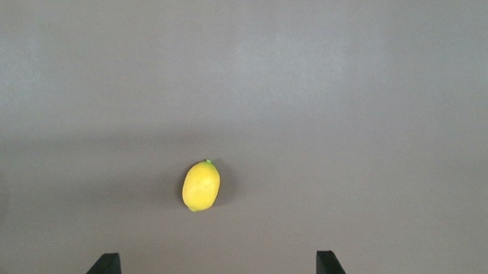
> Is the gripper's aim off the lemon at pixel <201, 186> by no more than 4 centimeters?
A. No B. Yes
A.
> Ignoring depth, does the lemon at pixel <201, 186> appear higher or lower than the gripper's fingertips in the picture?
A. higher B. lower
A.
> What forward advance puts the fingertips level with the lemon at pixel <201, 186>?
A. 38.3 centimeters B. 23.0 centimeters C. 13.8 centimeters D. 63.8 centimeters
A.
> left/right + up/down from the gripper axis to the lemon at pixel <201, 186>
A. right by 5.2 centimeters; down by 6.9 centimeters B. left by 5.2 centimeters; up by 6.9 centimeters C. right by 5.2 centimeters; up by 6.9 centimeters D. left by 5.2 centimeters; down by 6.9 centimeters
D.
